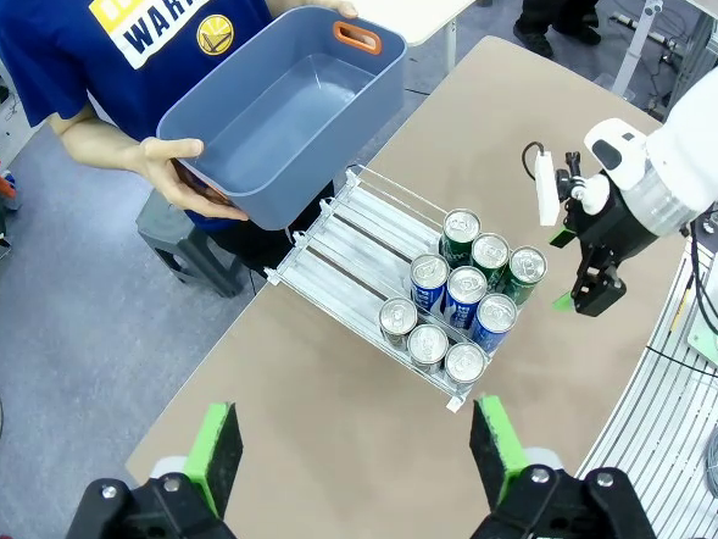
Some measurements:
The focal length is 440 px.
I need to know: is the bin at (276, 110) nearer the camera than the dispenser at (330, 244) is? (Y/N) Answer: Y
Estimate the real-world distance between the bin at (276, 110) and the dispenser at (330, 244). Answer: Estimated: 25.4 cm.
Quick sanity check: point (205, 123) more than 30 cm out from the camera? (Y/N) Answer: Y
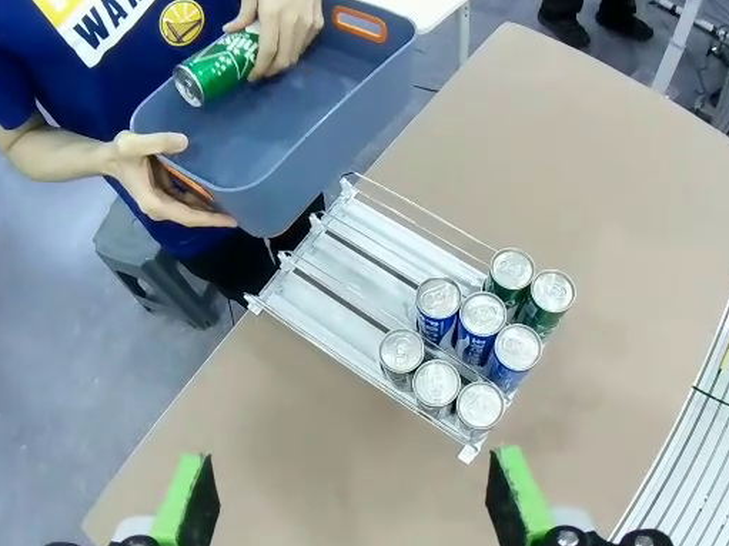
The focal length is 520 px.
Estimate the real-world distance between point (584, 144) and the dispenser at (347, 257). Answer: Estimated: 44.1 cm.
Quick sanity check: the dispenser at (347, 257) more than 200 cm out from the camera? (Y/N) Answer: N
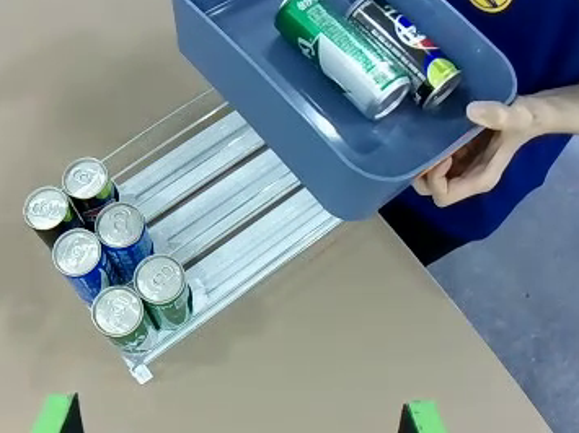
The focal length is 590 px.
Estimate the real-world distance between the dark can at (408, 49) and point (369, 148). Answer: Estimated: 9.7 cm.
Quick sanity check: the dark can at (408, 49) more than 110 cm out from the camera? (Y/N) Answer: N
